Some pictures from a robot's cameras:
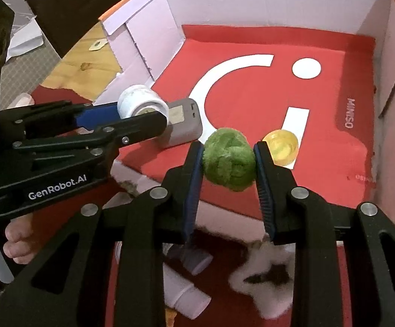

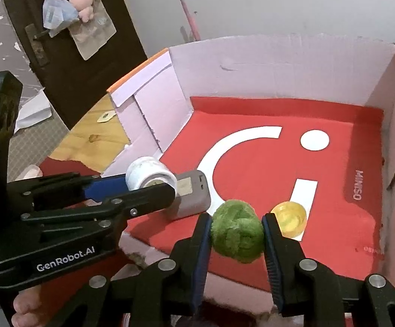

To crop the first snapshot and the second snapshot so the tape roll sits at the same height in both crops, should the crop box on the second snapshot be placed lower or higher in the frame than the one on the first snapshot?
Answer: Lower
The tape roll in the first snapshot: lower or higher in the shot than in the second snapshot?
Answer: Higher
